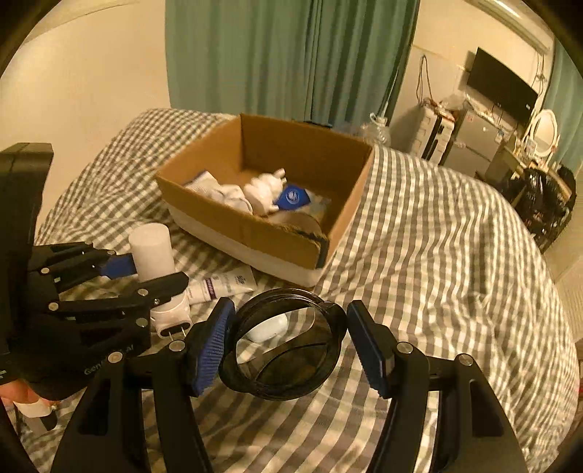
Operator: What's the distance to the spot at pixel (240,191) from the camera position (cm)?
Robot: About 26.3 cm
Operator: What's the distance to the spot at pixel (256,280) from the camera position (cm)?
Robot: About 27.6 cm
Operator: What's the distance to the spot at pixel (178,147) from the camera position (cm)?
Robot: About 43.2 cm
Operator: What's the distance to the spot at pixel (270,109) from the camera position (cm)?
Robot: About 158.0 cm
